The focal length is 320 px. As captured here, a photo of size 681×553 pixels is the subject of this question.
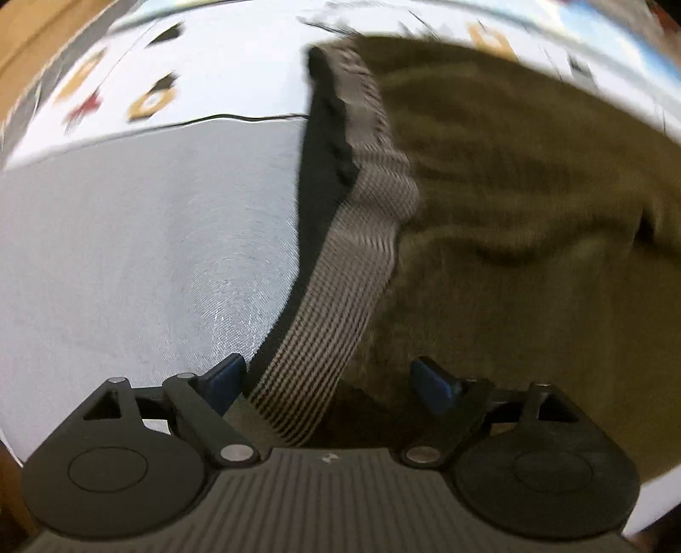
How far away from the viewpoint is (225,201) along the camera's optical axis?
0.673 feet

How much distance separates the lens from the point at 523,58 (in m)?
0.27

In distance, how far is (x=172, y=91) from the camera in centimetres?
25.2

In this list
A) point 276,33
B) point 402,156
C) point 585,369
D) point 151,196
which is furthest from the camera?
point 276,33

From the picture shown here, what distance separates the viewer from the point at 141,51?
0.30 meters

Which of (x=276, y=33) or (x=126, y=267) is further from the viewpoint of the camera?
(x=276, y=33)

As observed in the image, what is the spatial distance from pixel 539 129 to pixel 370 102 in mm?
154

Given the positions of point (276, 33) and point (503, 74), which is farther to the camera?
point (276, 33)

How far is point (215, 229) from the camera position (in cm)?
19.9

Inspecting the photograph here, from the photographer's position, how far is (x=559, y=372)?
13.8 centimetres

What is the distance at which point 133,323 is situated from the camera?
0.595ft

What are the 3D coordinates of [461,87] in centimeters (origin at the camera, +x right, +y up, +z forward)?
(10.8, 16.7, 21.3)

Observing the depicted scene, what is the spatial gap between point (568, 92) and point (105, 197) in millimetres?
489

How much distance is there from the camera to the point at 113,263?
195 millimetres

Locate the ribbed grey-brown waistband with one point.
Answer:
(353, 255)

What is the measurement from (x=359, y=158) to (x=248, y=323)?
117 mm

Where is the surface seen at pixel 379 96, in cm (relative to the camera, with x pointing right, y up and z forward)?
(3.5, 14.3, 20.7)

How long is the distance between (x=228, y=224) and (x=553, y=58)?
0.48 m
